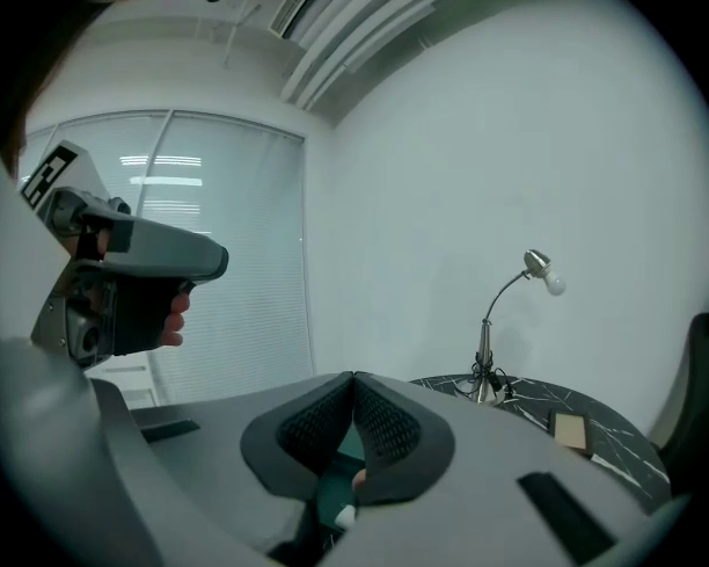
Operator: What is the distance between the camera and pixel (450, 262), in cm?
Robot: 74.3
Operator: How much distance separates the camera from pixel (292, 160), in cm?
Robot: 114.0
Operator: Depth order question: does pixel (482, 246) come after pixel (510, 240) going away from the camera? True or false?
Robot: True.
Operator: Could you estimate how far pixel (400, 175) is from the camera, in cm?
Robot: 90.6
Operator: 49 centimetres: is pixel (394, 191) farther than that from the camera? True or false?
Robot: True.
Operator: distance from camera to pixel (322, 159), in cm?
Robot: 128.6
